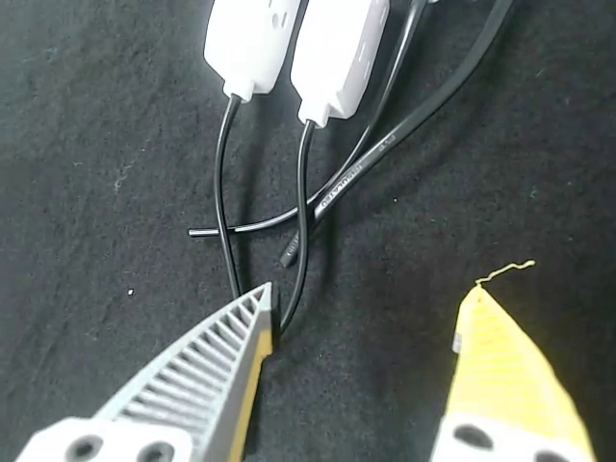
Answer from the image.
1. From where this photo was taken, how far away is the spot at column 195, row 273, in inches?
7.3in
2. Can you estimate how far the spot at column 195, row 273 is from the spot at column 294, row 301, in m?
0.050m
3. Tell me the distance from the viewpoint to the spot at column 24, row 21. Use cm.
27.9cm
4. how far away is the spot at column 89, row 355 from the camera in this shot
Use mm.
198mm
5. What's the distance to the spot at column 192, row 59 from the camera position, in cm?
21.5cm
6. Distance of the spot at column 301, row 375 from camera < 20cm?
Yep
